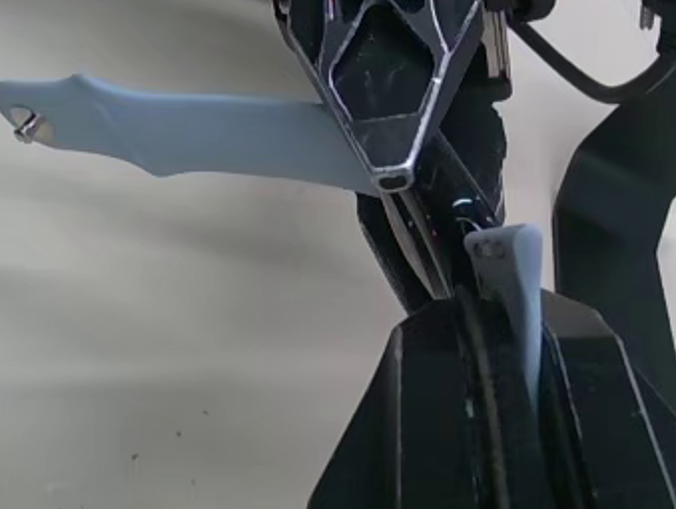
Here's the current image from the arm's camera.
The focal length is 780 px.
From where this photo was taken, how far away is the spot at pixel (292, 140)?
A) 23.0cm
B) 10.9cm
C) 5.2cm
B
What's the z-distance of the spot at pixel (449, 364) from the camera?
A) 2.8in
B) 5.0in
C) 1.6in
A
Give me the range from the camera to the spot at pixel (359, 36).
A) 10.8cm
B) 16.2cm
A
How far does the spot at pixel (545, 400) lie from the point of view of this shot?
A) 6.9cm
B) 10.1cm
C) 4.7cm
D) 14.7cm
A
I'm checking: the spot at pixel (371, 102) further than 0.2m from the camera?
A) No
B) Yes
A
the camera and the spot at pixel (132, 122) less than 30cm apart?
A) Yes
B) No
A
